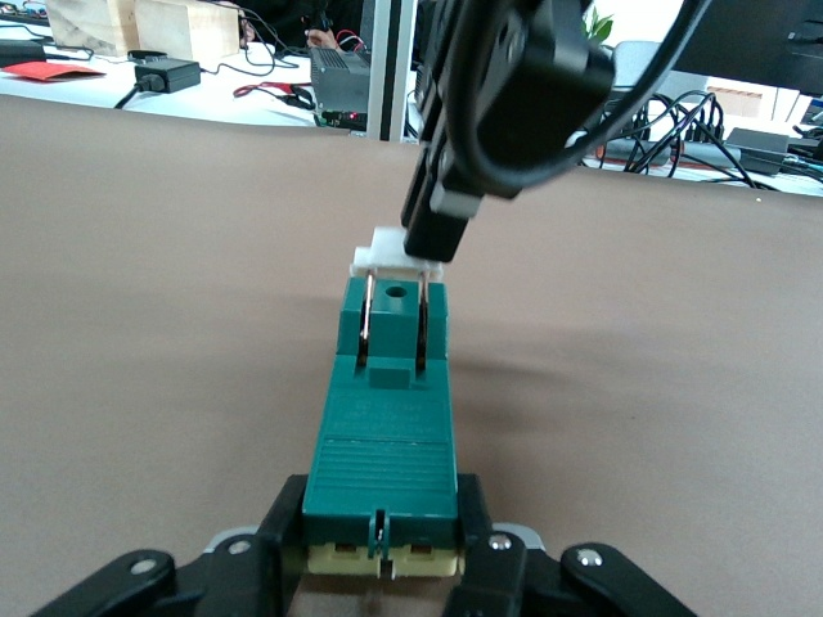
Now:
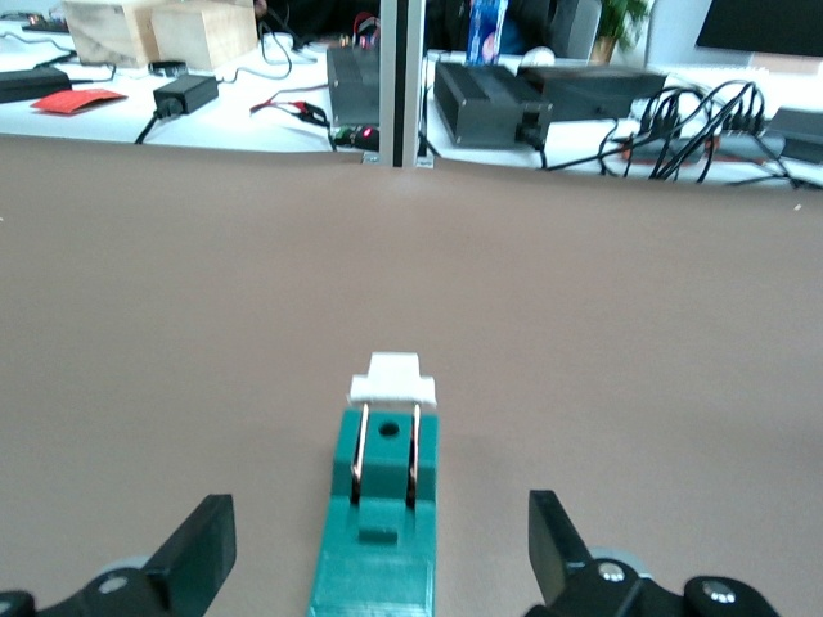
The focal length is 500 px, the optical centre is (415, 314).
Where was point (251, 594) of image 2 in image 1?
[243, 459]
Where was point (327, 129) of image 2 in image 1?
[312, 110]
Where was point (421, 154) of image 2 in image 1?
[406, 135]
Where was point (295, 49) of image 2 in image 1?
[277, 56]
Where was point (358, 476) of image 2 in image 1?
[364, 337]
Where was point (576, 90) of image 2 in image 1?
hidden
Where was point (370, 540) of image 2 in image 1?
[381, 385]
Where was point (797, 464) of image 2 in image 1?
[786, 378]
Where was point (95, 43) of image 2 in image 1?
[73, 26]
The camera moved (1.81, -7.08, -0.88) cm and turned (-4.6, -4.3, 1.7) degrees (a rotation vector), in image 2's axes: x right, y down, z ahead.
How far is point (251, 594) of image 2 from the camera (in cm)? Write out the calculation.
Same point in image 1: (243, 459)
Lens distortion: small
Without the rotation = (243, 459) rotated by (4.6, 4.3, -1.7) degrees = (290, 418)
Disparity in y = 418 - 594 = -176 px
Pixels from centre = 418 - 314 = 104 px
Depth = (focal length · move down - pixels from centre · move ahead) / disparity = (500 · (-7.08) - 104 · (-0.88)) / (-176) = (-3540 - (-91.52)) / (-176) = -3448.48 / (-176) = 19.6 cm
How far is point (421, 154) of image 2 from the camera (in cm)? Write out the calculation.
Same point in image 1: (406, 135)
Lens distortion: small
Without the rotation = (406, 135) rotated by (4.6, 4.3, -1.7) degrees = (438, 88)
Disparity in y = 88 - 154 = -66 px
Pixels from centre = 88 - 314 = -226 px
Depth = (focal length · move down - pixels from centre · move ahead) / disparity = (500 · (-7.08) - (-226) · (-0.88)) / (-66) = (-3540 - 198.88) / (-66) = -3738.88 / (-66) = 56.6 cm
